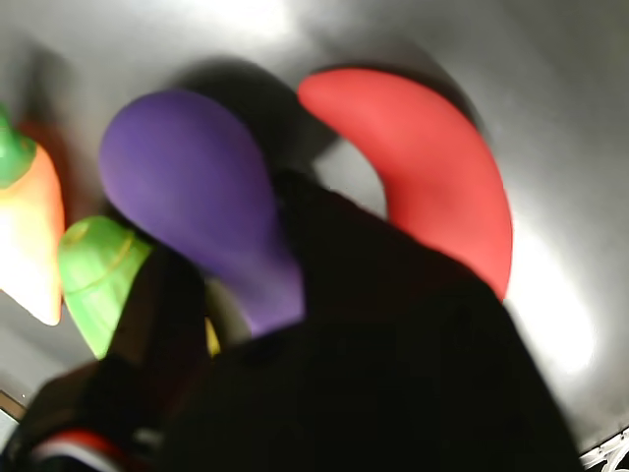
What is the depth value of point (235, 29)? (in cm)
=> 10 centimeters
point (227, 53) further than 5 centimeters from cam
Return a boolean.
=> True
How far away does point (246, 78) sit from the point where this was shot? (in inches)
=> 4 inches
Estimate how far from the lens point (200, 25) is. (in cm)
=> 10 centimeters
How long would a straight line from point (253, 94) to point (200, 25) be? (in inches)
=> 1 inch
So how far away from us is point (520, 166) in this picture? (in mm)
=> 115 millimeters
